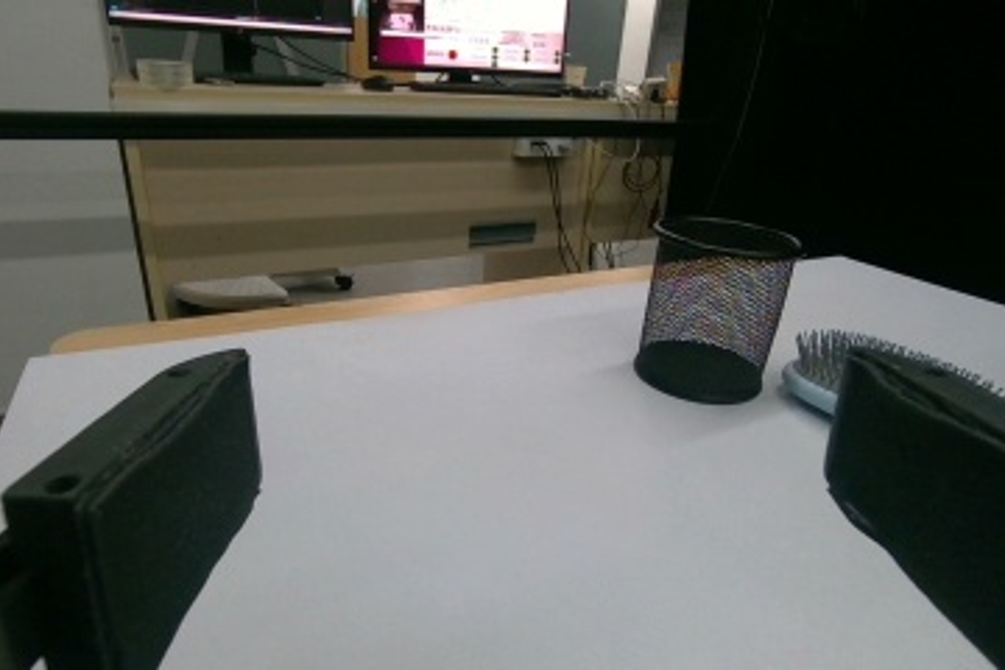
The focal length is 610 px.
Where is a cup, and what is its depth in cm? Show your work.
Location: (724, 269)
Opposite edges: (647, 300), (777, 321)
Span in pixels = √((777 − 647)² + (321 − 300)²) = 132 px
True span ≈ 7.7 cm
Depth = focal length × true span ÷ span in pixels = 610 × 7.7 ÷ 132 = 35.6 cm
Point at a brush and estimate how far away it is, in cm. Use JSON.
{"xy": [813, 372], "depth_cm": 39.2}
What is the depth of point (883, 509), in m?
0.078
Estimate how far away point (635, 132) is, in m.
1.382
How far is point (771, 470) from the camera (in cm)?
31.4
